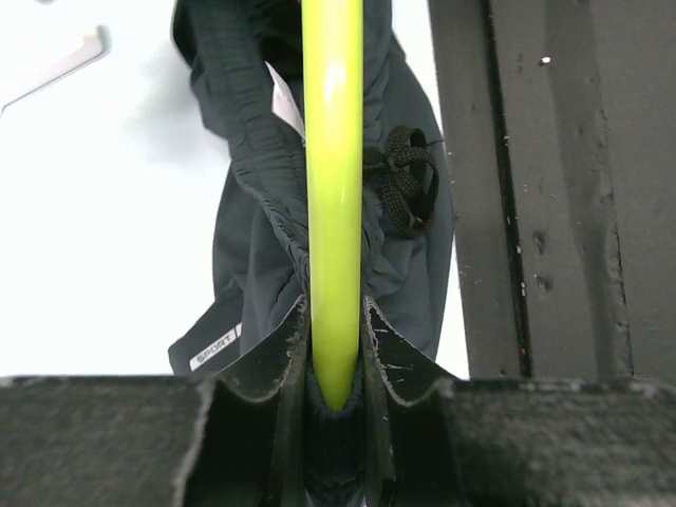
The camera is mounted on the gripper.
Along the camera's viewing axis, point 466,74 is 30 cm out.
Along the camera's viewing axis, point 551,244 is 28 cm out.
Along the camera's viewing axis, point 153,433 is 3 cm out.
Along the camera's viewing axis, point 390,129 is 28 cm out.
